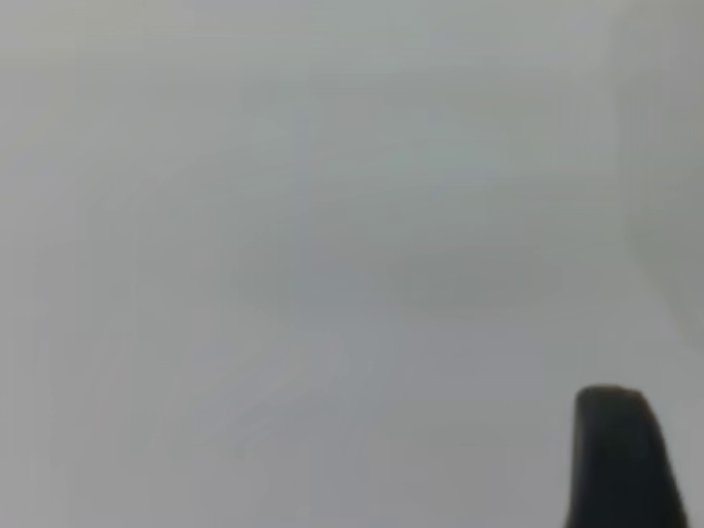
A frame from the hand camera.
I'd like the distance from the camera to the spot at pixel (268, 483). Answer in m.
0.469m.
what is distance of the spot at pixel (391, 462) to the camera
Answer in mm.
469mm.
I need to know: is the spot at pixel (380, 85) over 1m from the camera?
No.
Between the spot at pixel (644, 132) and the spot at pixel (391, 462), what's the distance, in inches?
7.8in.
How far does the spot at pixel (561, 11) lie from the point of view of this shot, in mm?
556mm.
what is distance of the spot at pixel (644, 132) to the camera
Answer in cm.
52.6cm.
